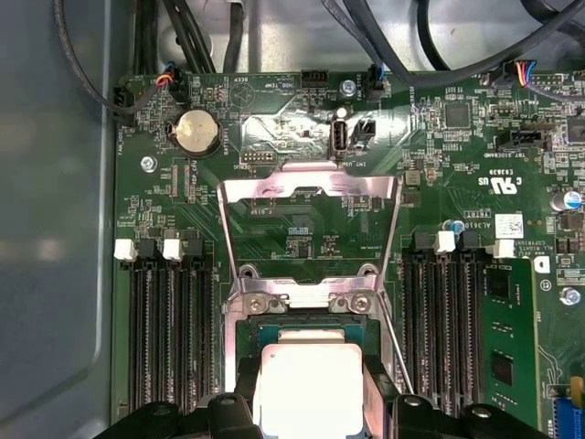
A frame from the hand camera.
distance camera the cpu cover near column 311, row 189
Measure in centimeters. 17.0
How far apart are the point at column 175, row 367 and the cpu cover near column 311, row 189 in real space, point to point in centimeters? 10.2
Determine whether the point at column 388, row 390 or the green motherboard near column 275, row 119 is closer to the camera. point at column 388, row 390
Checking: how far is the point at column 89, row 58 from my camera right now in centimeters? 15.3
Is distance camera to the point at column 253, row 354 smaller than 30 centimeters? yes
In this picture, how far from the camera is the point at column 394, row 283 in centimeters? 16.5
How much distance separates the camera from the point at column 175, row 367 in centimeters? 16.3
